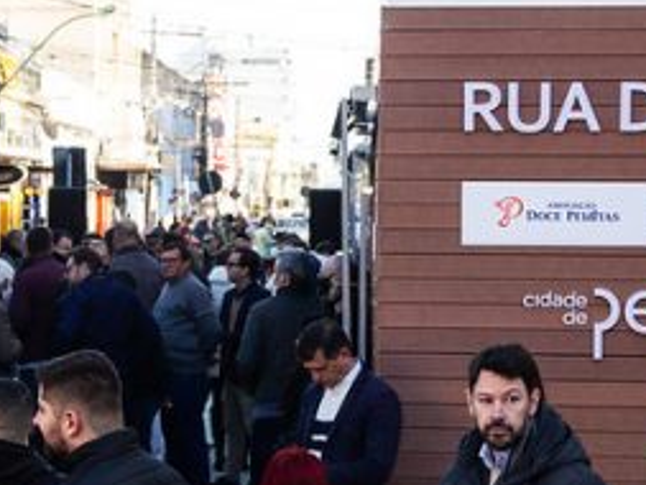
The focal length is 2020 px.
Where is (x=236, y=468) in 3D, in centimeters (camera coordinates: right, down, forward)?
(-64, 167, 1486)

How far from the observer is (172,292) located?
13.5 meters

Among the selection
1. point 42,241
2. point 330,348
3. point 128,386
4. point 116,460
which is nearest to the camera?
point 116,460

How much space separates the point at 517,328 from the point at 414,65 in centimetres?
114

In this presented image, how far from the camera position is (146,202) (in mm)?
67568

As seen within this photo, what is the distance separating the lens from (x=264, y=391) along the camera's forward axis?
12395 millimetres

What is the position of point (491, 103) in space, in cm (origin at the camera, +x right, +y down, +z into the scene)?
(68, -56, 825)

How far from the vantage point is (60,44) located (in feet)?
248

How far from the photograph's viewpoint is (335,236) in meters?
23.3

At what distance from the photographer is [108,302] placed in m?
12.0

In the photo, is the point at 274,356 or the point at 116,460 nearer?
the point at 116,460

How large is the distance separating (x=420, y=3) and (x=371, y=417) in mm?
1700

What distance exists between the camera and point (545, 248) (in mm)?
8262

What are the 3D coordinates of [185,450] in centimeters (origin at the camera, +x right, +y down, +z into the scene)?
(-90, 136, 1314)

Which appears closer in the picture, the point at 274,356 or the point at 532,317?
the point at 532,317

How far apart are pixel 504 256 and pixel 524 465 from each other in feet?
8.30

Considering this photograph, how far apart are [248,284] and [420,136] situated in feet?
19.9

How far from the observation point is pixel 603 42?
828cm

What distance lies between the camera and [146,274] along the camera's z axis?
14.9 metres

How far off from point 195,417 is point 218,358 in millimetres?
2173

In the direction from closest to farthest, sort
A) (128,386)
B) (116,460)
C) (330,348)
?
(116,460), (330,348), (128,386)

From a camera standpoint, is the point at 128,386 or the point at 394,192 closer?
the point at 394,192

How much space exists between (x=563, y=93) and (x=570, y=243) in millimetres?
609
